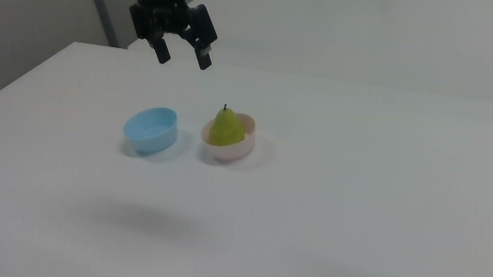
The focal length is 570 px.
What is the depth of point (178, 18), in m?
0.874
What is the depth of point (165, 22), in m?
0.880
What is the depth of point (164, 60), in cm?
96.1
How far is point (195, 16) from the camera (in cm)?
85.0
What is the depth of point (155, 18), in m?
0.889
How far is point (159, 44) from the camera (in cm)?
94.7
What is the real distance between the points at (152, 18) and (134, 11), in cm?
4.5
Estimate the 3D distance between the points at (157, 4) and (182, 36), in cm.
6.3
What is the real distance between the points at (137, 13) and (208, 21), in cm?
13.1
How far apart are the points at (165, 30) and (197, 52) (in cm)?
6.5
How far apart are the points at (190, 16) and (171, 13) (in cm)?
4.0
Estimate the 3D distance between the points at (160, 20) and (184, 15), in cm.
5.1
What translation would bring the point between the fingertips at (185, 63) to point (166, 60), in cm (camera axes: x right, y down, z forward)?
-3.6, -0.8, 2.2
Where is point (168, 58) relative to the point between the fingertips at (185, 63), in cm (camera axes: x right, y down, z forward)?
-3.4, -1.1, 2.5
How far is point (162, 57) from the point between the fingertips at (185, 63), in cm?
4.5
